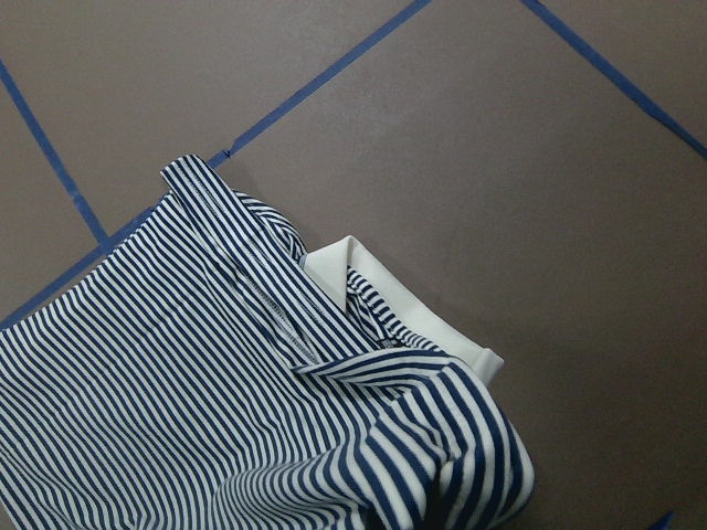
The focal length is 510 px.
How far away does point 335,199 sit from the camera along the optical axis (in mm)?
397

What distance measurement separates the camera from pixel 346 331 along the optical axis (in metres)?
0.354

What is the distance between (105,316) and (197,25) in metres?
0.271

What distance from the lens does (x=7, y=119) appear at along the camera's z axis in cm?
48.0

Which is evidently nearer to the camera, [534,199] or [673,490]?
[673,490]

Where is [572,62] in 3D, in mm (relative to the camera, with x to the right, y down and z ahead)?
(166, -153, 389)

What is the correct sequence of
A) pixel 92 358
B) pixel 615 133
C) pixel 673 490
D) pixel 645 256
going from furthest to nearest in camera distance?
pixel 92 358, pixel 615 133, pixel 645 256, pixel 673 490

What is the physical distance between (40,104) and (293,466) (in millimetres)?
407

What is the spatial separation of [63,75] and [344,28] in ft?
0.888

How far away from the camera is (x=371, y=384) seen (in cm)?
33.3

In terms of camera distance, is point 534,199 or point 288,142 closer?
point 534,199

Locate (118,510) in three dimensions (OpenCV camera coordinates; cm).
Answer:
(-17.0, 17.9, 36.7)

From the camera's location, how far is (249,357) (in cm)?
37.0

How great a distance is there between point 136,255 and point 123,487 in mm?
172

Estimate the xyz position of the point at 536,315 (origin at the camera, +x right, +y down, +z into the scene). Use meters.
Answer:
(0.124, 0.036, 0.350)

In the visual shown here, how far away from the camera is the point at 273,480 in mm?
327

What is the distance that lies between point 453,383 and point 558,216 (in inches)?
6.11

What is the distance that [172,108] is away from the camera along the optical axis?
44.7 cm

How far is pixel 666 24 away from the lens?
1.254ft

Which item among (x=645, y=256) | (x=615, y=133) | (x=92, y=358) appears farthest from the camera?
(x=92, y=358)

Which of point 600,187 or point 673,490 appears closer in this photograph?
point 673,490

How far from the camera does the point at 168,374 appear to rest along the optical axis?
372mm

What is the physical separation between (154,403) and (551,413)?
0.910ft
